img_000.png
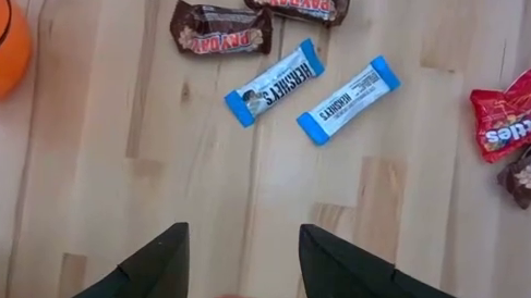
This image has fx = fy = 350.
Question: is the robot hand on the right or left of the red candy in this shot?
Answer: left

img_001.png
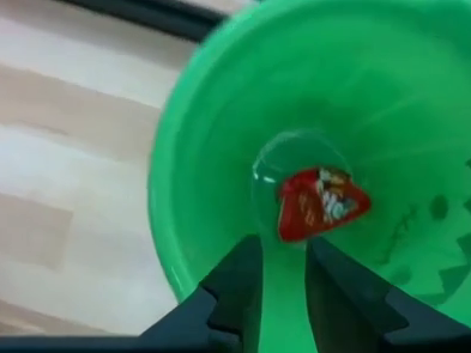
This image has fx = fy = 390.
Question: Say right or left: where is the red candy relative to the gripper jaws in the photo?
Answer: right

